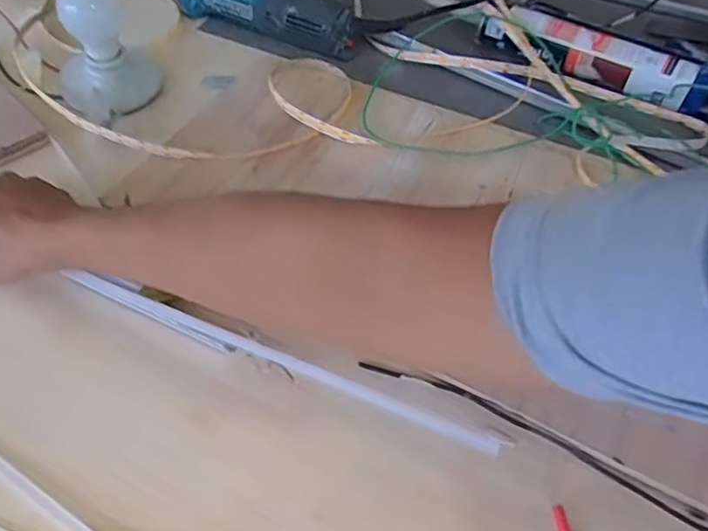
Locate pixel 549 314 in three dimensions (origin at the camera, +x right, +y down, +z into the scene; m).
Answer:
(0.070, 0.017, 0.221)

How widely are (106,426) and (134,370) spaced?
0.132 ft

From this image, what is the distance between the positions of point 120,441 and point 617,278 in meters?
0.318

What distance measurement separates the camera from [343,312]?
0.947 ft

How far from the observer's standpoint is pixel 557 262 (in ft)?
0.717

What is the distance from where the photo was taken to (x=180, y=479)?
1.229 ft

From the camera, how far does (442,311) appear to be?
264 mm

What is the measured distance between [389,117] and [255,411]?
0.979ft

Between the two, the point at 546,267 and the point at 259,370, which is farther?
the point at 259,370

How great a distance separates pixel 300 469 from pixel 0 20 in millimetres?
576

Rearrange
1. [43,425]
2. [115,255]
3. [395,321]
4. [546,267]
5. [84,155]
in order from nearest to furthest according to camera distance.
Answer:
[546,267] → [395,321] → [115,255] → [43,425] → [84,155]

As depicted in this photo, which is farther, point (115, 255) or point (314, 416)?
point (314, 416)

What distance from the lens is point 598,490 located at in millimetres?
378

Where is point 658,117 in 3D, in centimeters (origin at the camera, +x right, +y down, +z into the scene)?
(29.8, -14.6, 59.2)

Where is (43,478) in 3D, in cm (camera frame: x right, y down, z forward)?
(-19.2, 13.1, 36.9)

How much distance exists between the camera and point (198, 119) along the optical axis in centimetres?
56.9

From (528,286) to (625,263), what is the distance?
0.033m

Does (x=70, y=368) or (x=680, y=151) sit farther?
(x=680, y=151)

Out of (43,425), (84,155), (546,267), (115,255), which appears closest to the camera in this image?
(546,267)

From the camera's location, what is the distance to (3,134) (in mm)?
520

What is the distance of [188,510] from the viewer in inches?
14.32

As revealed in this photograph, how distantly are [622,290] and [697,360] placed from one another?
0.031 m

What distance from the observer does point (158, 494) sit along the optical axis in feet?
1.207
